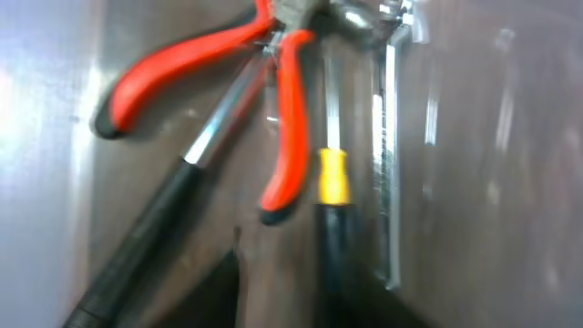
Let me know whether pixel (271, 278) is farther from the camera than 29 cm. Write 1 for yes and 0 for no.
Answer: 0
I want to know how far the yellow collar at (332, 173) is from pixel (115, 42). Use centimetres.
Answer: Roughly 10.7 cm
Estimate the distance that separates pixel (90, 230) and pixel (359, 114). Use centimetres.
Answer: Roughly 12.6 cm
